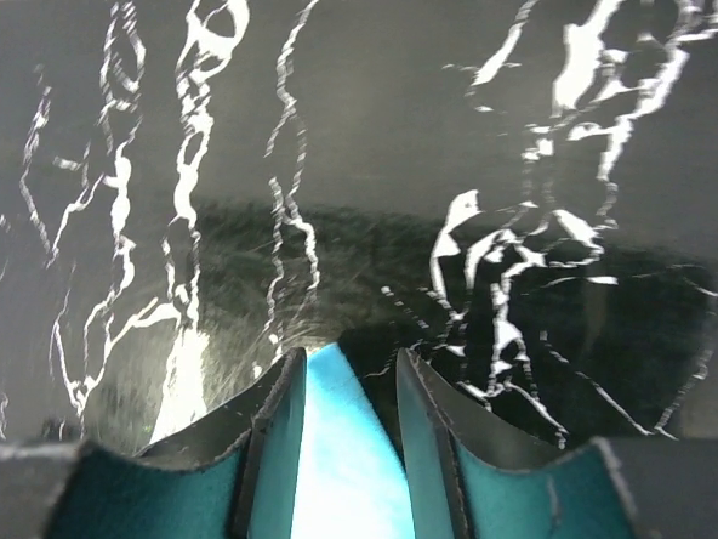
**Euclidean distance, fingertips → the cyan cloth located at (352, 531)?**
Approx. 6.2 cm

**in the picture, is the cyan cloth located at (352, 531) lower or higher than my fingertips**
Lower

